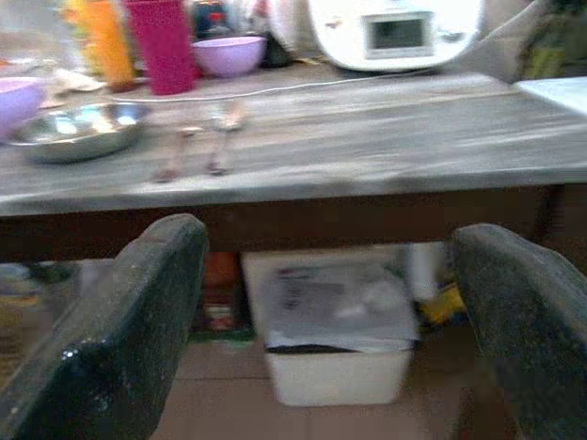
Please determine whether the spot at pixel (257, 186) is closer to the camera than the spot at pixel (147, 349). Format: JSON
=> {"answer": false}
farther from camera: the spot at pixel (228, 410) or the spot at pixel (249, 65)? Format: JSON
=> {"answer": "spot at pixel (228, 410)"}
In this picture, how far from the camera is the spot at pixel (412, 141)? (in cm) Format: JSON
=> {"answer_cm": 39.9}
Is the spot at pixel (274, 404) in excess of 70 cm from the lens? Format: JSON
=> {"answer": true}
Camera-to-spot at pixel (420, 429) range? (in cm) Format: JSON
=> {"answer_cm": 85.6}
